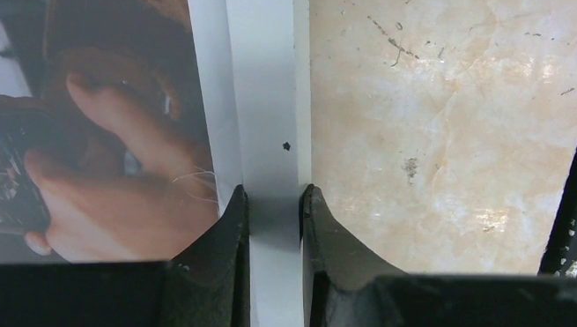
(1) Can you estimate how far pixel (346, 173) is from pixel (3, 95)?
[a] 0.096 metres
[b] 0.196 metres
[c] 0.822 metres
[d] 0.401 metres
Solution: [b] 0.196 metres
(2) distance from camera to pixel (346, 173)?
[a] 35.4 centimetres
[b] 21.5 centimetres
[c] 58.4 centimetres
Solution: [b] 21.5 centimetres
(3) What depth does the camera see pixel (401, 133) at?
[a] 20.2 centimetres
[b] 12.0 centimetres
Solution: [a] 20.2 centimetres
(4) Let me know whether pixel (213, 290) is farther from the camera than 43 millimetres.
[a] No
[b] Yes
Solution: [b] Yes
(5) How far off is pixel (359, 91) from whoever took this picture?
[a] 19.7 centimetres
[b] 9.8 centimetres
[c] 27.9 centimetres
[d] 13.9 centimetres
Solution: [a] 19.7 centimetres
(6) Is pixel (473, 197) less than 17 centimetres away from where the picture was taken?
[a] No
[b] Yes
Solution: [a] No
